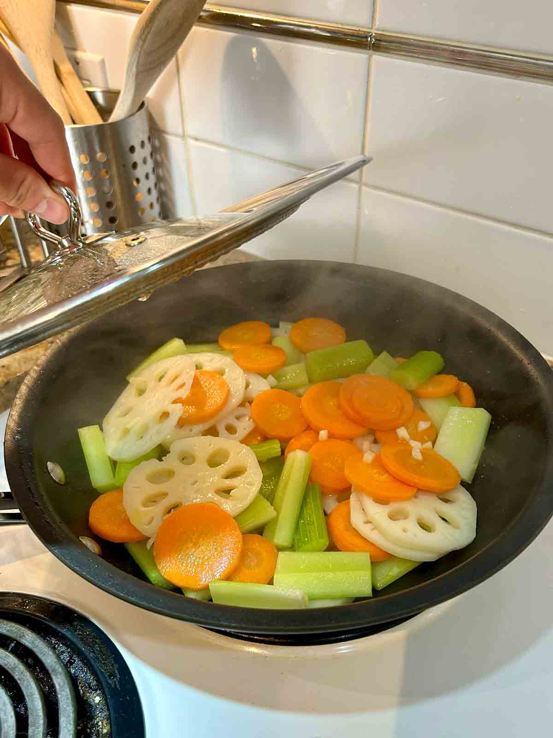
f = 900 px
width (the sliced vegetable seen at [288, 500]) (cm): 1.5
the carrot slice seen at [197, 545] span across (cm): 4.4
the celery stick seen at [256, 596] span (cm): 4.6
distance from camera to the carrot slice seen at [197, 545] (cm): 44.2
